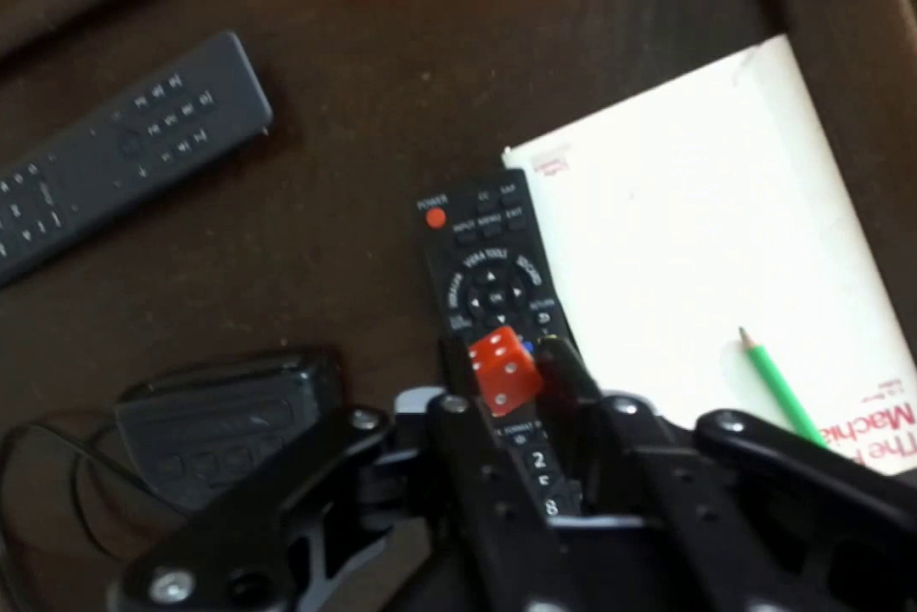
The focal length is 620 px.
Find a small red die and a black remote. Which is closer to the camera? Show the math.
Small red die: at (505, 371), depth: about 16.2 cm
Black remote: at (192, 111), depth: about 28.4 cm
Depths: 16.2 < 28.4
Closer to the camera: small red die
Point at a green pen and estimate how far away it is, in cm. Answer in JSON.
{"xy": [800, 419], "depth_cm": 26.6}
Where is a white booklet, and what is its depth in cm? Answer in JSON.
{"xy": [706, 240], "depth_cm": 27.4}
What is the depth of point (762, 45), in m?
0.266
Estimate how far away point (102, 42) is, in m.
0.314
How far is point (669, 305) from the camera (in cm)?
27.7
